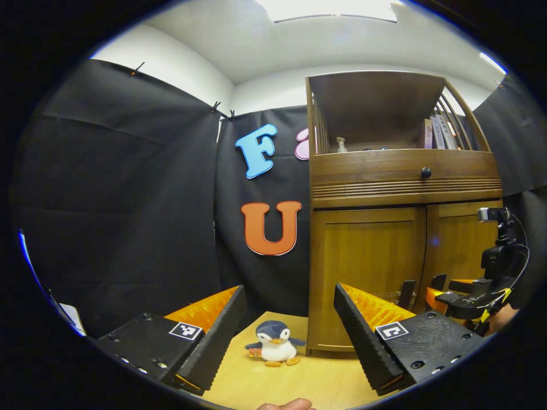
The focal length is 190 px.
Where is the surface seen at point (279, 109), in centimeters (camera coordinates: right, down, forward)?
(2.0, -68.9, 100.6)

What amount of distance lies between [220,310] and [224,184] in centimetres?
89.3

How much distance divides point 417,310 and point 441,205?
303 millimetres

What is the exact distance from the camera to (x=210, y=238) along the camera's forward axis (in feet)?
2.767

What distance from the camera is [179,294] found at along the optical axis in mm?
635

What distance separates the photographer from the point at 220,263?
89.6cm

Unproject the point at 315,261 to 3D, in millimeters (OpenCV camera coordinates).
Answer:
(93, 147, 390)

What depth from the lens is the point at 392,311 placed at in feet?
0.253

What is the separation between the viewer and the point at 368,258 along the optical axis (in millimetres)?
341

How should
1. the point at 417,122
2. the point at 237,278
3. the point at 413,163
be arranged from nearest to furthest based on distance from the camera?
the point at 413,163 < the point at 417,122 < the point at 237,278

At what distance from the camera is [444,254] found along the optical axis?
0.850 ft

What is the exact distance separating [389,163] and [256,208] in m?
0.679

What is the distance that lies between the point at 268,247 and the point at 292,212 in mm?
229

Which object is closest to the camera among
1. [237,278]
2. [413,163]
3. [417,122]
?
[413,163]

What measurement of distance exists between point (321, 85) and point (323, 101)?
0.098 metres

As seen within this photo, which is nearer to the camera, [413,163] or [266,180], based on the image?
[413,163]

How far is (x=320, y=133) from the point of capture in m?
0.572

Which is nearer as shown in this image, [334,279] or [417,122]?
[334,279]

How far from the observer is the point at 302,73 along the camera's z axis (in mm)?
1432

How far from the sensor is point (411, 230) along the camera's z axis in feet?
1.002

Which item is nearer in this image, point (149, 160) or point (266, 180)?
point (149, 160)

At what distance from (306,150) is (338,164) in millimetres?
549

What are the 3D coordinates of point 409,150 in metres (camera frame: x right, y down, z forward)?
(0.309, -0.145, 0.314)
